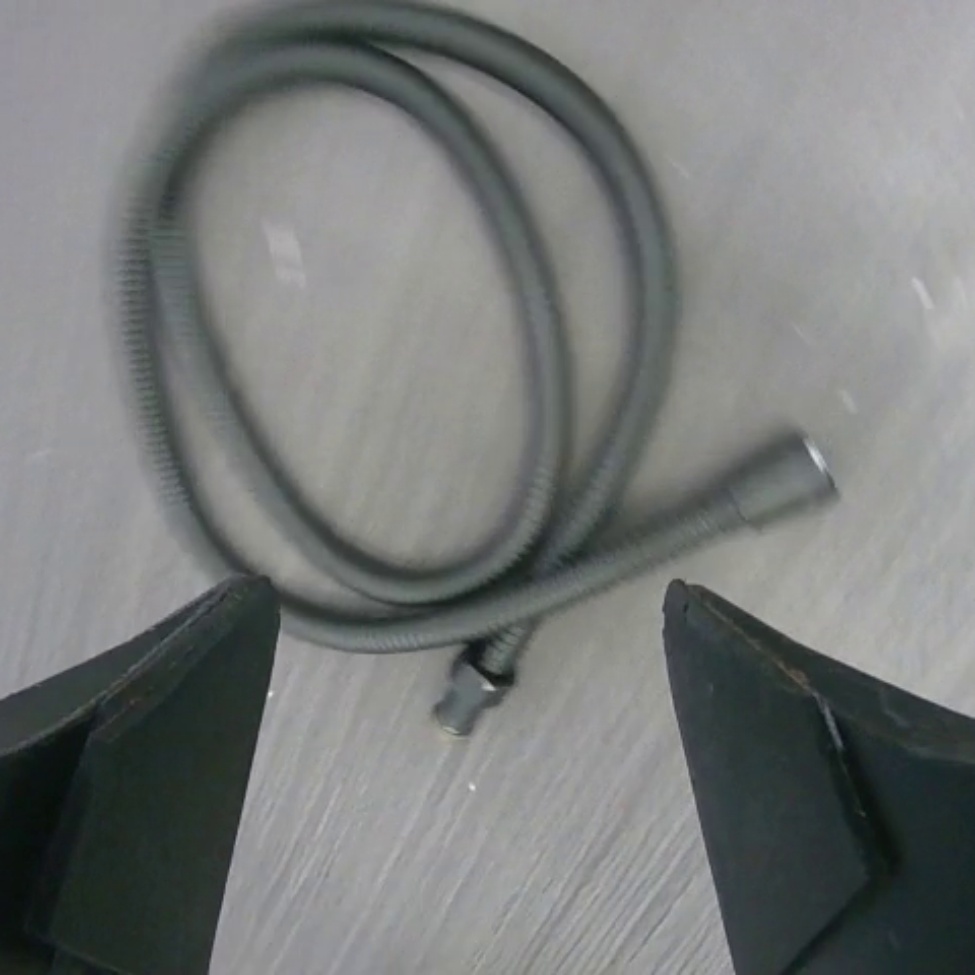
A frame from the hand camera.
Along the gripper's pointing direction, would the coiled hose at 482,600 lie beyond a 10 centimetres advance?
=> No
